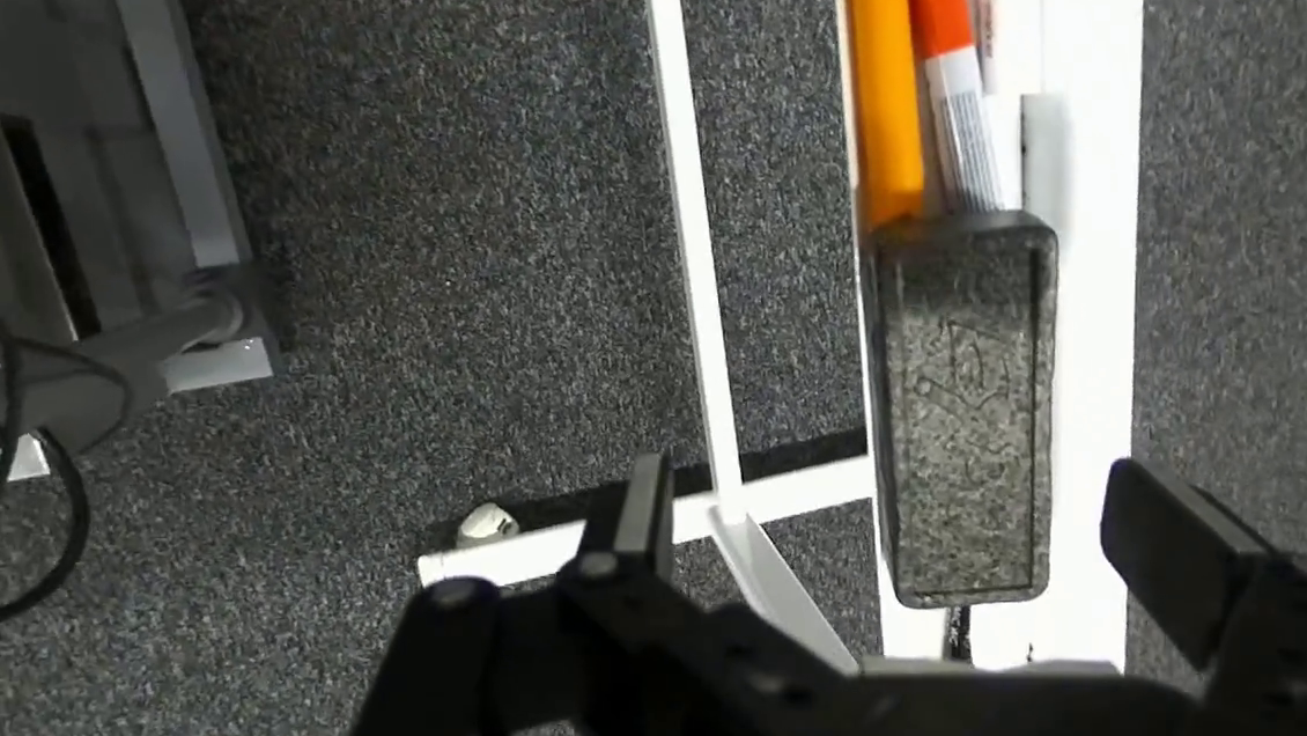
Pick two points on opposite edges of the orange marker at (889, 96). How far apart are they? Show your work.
True size ≈ 1.9 cm
Edge pixels: (854, 99), (919, 95)
Size in pixels = sqrt((919 - 854)^2 + (99 - 95)^2) = 65 px
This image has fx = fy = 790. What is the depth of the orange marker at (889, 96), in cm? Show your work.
Depth = focal length * true size / size in pixels = 790 * 1.9 / 65 = 23.1 cm
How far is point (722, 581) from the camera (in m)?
1.166
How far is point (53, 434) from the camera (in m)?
0.589
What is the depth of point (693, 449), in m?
1.100
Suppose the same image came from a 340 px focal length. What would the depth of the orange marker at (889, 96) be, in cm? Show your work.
Depth = focal length * true size / size in pixels = 340 * 1.9 / 65 = 9.9 cm
